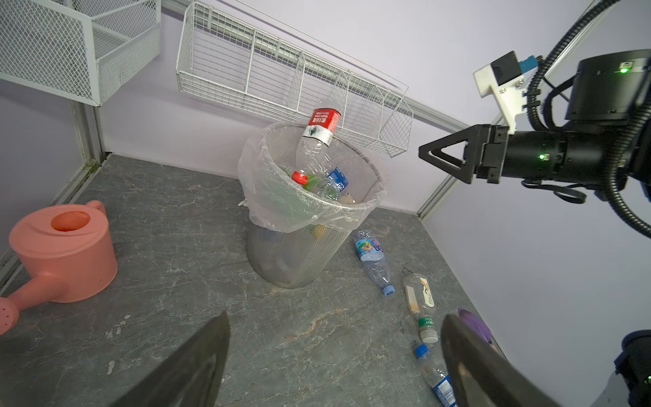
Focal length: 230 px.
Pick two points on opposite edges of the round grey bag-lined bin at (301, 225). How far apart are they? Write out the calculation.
Real span: about 24.5 cm
Opposite edges: (241, 156), (343, 242)
Span in pixels = sqrt((343 - 241)^2 + (242 - 156)^2) = 133 px
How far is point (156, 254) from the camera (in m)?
0.474
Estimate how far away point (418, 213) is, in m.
1.079
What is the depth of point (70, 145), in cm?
52.5
